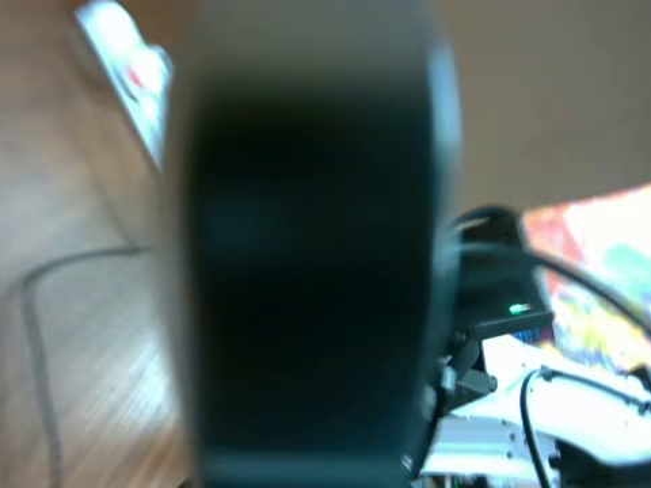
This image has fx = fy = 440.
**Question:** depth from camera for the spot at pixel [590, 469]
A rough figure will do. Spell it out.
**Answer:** Three hundred ninety-seven millimetres.

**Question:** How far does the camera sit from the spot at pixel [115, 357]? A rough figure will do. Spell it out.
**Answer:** Four hundred ten millimetres.

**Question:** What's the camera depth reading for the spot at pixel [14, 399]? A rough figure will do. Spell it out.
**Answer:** Three hundred seventeen millimetres.

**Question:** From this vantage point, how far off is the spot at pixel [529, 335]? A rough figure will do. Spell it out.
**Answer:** Two hundred forty-three millimetres.

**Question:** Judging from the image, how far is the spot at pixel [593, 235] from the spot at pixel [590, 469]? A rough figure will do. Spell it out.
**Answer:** Two thousand four hundred eleven millimetres.

